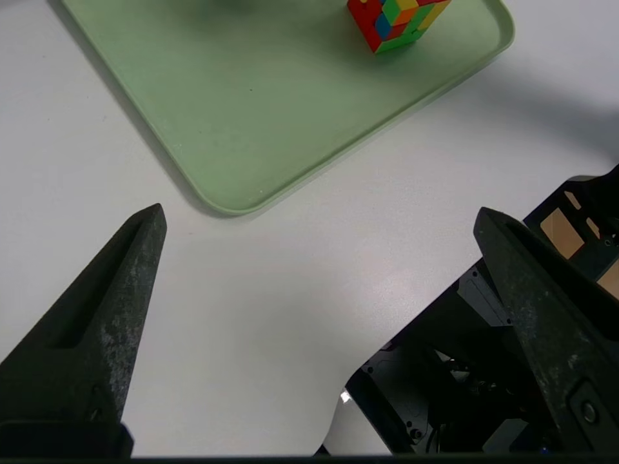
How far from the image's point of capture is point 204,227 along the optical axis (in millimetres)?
301

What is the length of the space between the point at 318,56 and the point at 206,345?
257mm

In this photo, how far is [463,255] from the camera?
0.367 metres

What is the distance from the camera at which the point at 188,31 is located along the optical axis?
32.9 cm

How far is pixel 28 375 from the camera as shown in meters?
0.066

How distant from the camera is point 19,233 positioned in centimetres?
26.1

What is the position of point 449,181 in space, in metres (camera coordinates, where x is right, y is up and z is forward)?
(0.126, 0.045, 0.380)

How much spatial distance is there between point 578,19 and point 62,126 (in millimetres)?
552

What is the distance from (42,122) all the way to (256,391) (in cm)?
24.1

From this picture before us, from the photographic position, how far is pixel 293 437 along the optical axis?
28.8 cm

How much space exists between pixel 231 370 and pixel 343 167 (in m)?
0.182

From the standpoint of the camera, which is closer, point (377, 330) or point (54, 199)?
point (54, 199)

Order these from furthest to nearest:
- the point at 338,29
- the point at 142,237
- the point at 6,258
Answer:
the point at 338,29
the point at 6,258
the point at 142,237

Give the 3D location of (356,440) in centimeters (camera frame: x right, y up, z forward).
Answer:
(4.6, -20.4, 40.7)

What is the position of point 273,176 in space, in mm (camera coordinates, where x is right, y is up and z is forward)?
(-29, 43, 325)

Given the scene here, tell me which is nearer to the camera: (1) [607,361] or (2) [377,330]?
(1) [607,361]

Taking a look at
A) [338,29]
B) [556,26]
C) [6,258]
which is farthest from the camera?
[556,26]

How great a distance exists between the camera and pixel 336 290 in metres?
0.323

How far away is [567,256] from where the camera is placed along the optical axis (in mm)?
551

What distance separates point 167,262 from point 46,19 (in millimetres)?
204

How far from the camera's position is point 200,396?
274 millimetres

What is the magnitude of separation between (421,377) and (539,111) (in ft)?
1.011

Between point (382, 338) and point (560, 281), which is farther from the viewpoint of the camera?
point (382, 338)
